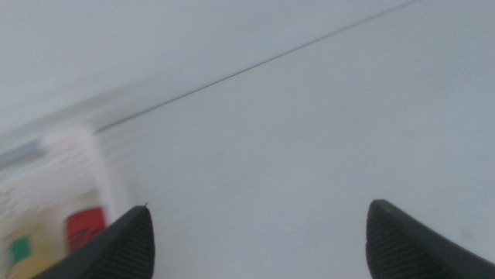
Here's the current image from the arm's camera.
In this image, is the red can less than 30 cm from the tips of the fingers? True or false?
False
